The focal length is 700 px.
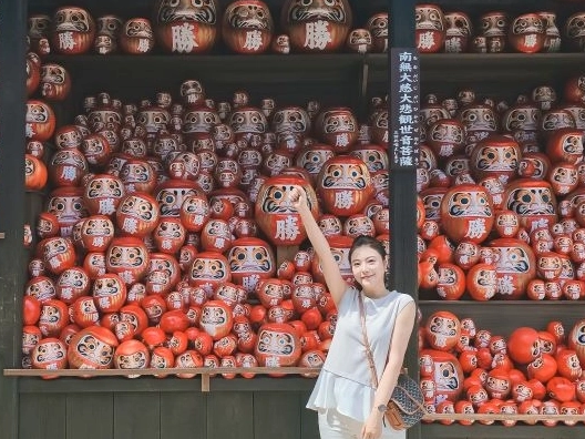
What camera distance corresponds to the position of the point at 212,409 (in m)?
3.58

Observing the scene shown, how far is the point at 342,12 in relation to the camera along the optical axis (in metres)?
4.28

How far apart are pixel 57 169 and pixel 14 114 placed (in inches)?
24.1

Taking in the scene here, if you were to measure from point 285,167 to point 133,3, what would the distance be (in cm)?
204

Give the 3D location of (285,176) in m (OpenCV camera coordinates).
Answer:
(-0.04, -0.24, 4.01)

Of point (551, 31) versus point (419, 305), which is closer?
point (419, 305)

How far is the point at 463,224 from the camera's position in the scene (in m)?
3.97

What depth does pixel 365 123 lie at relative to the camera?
15.5ft

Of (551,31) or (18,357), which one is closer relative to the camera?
(18,357)

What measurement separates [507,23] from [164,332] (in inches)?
115

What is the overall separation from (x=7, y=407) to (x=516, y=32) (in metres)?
3.68

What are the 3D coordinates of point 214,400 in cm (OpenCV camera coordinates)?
(-40, 93, 358)

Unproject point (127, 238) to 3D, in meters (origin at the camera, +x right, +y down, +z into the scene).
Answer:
(-0.91, 0.11, 3.85)

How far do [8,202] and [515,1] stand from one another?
13.8 feet

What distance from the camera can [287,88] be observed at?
4840mm

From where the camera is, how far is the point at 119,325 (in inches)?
142

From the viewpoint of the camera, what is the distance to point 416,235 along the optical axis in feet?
11.6

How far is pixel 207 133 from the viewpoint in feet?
14.5

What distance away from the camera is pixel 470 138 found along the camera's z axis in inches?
181

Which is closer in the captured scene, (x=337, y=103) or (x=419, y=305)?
(x=419, y=305)

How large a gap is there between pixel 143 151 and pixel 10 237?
1122 millimetres
